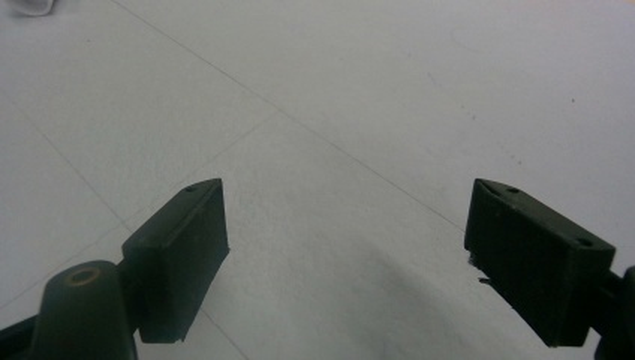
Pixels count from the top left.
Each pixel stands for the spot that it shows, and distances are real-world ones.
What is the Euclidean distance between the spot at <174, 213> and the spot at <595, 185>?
19.7 centimeters

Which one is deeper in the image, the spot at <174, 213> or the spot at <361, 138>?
The spot at <361, 138>

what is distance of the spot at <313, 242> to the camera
13.6 centimeters

